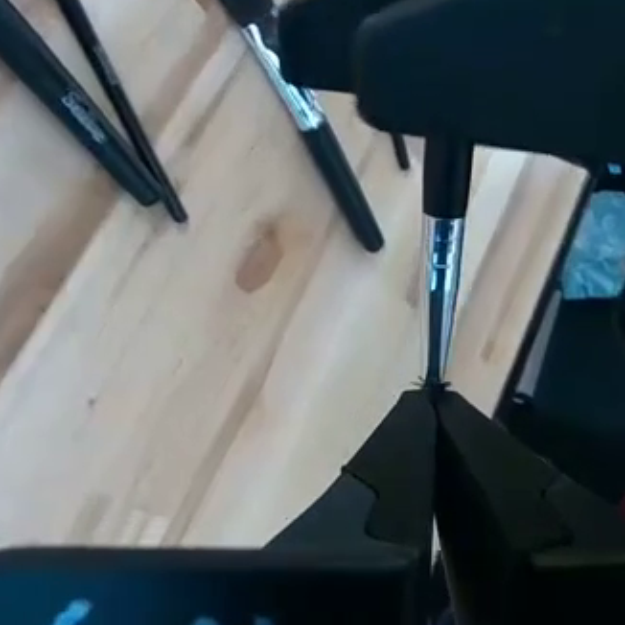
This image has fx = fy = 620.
1. How much more forward travel do the fingers need to be level with the slim makeup brush at 254,12?
A. 0.084 m
B. 0.158 m
C. 0.297 m
B
2. how much do we translate the arm in the plane perpendicular to the gripper's axis to target the slim makeup brush at 254,12
A. right: 0.059 m / up: 0.084 m
B. right: 0.059 m / down: 0.084 m
C. left: 0.059 m / up: 0.084 m
D. left: 0.059 m / down: 0.084 m
C
3. How far does the thin black brush at 117,92 lie from the point of view of this shot?
A. 0.200 m
B. 0.403 m
A
4. My camera shows the thin black brush at 117,92; should I move up or down in this frame to point straight at it?
A. down
B. up
B
5. Whether the thin black brush at 117,92 is to the gripper's right.
A. Yes
B. No
B
